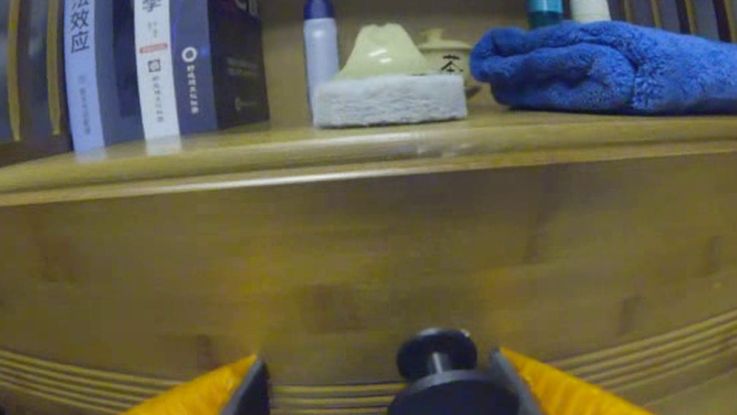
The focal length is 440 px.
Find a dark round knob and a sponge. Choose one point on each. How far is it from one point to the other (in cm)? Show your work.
Dark round knob: pixel (452, 410), depth ~ 11.0 cm
Sponge: pixel (375, 100), depth ~ 18.4 cm
Offset in the image plane ~ 12.1 cm
Depth offset = 18.4 - 11.0 = 7.4 cm
Total distance = sqrt(offset in the image plane**2 + depth offset**2) = sqrt(12.1**2 + 7.4**2) = 14.2 cm
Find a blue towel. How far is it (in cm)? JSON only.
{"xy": [576, 67], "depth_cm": 19.0}
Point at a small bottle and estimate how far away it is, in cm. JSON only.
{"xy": [317, 11], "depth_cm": 35.9}
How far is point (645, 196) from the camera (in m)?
0.131
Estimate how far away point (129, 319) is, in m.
0.134
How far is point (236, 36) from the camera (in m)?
0.365
